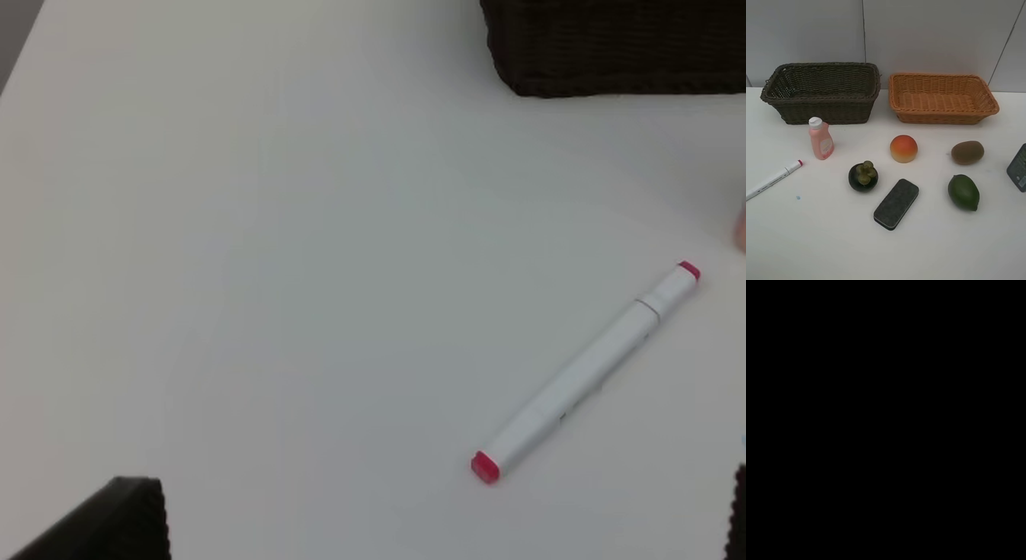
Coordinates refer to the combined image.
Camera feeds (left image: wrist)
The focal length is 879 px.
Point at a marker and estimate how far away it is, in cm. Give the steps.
Location: (587, 370)
Edges: (572, 358), (598, 383)
Apparent span = sqrt((598 - 572)^2 + (383 - 358)^2) = 36 px
Physical span ≈ 1.6 cm
Depth = focal length * physical span / apparent span = 879 * 1.6 / 36 = 39.1 cm
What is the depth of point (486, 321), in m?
0.415
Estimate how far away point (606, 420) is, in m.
0.380
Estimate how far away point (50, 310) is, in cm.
43.0
